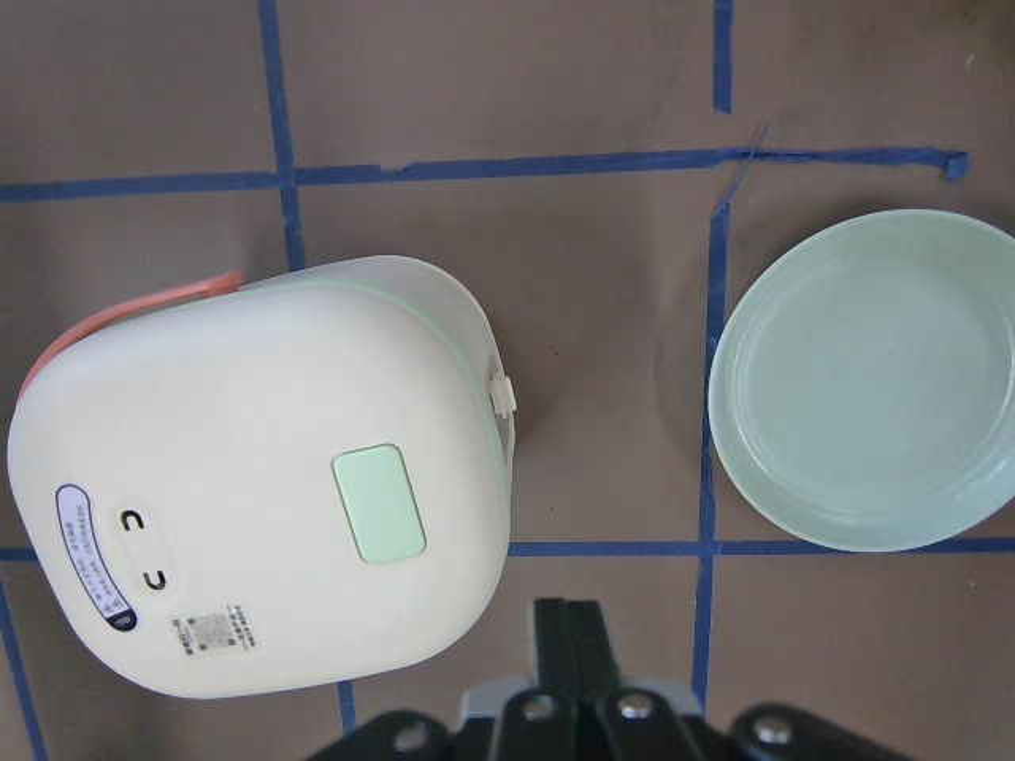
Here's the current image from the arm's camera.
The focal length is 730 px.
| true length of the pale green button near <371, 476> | 4.4 cm. |
